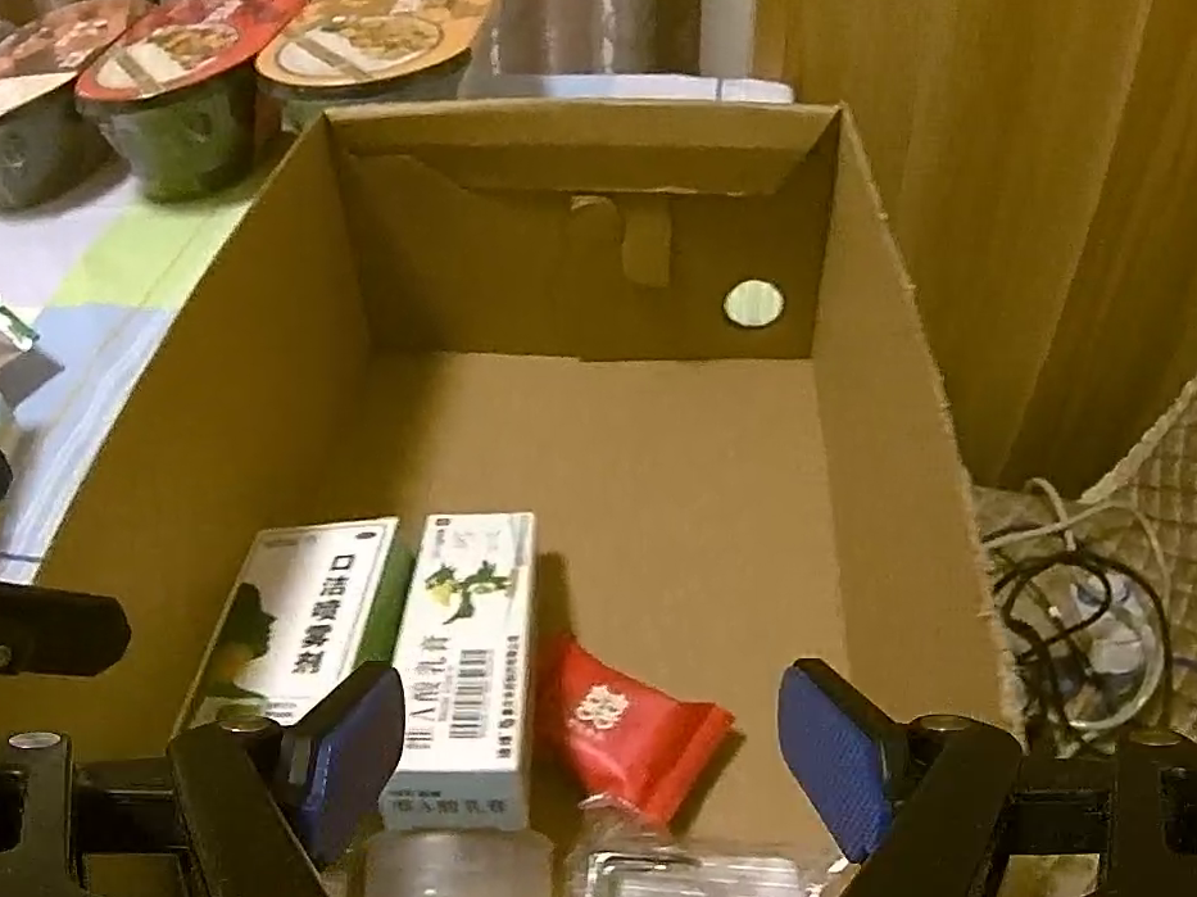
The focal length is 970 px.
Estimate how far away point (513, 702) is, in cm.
25.8
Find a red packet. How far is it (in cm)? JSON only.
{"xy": [636, 744], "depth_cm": 28.2}
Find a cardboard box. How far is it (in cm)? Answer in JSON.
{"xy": [458, 304], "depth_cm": 42.3}
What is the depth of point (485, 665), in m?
0.272
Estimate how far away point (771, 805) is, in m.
0.288
